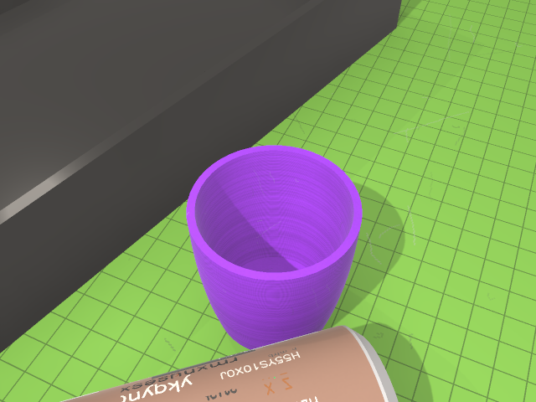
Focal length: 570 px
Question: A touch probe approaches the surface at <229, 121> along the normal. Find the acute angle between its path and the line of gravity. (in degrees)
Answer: 90 degrees

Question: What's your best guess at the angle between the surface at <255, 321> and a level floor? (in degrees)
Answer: 85 degrees

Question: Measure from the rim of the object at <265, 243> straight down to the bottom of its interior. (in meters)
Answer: 0.060 metres

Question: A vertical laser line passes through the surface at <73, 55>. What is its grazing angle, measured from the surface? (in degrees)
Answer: 90 degrees

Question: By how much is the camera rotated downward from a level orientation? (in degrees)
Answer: 49 degrees

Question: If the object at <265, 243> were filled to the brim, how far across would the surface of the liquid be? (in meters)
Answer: 0.054 metres

